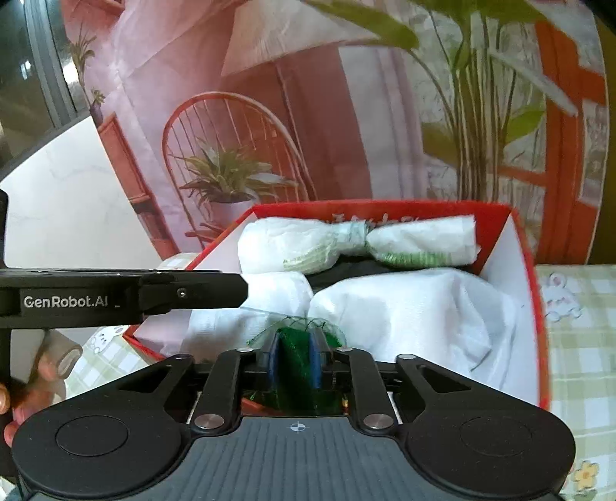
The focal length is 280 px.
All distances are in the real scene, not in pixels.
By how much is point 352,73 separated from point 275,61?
13.2 cm

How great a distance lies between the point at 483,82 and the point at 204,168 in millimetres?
586

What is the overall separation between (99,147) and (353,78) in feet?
3.387

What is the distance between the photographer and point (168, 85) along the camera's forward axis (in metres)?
0.504

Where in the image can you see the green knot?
(297, 370)

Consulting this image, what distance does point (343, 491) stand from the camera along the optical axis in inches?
1.47

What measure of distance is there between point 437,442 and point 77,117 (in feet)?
4.701

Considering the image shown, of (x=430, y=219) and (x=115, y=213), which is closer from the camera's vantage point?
(x=430, y=219)

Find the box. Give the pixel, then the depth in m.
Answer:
(537,308), 0.127 m

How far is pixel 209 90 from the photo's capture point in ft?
1.547

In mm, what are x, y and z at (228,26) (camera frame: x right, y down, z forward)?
(-114, -422, 358)

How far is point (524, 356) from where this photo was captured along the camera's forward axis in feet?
0.402

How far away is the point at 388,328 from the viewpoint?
16.7 cm

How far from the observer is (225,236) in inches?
13.22

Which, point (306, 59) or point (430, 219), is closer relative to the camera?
point (430, 219)

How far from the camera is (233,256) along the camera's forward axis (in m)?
0.338

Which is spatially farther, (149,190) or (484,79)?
(149,190)

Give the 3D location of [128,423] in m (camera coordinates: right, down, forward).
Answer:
(-0.037, 0.035, 0.050)

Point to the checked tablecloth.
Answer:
(578, 347)

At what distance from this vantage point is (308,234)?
0.289 m
